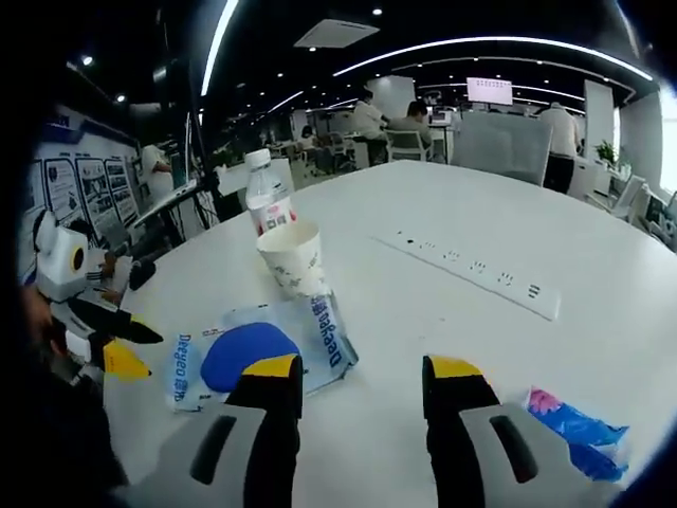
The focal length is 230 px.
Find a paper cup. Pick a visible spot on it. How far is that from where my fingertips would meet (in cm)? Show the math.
Where the fingertips would meet: at (376, 350), depth ≈ 12.8 cm
Paper cup: at (286, 258), depth ≈ 22.4 cm
Ahead = object depth - fingertip depth = 22.4 - 12.8 = 9.6 cm
Right of the fingertips ≈ -8.5 cm
Down from the fingertips ≈ -5.5 cm
Total distance = √(ahead² + right² + down²) = √(9.6² + (-8.5)² + (-5.5)²) = 14.0 cm
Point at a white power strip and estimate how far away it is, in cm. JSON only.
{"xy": [525, 291], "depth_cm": 22.7}
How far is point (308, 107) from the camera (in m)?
4.576
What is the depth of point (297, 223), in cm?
27.6
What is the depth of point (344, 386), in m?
0.172
